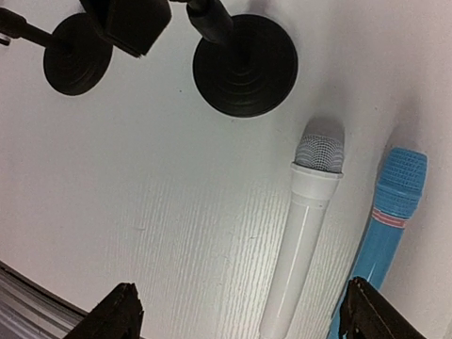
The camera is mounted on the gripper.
To reach the white microphone @ [305, 231] from the image centre, should the gripper move towards or away from the image's left edge?
Away from.
Imagine arms parked at each side of the frame. Which arm, left or right, would need to stretch more to reach the white microphone @ [305, 231]?
Left.
Sweeping left in the camera image, does the gripper travel toward or away from the blue microphone @ [385, 231]?
Away from.
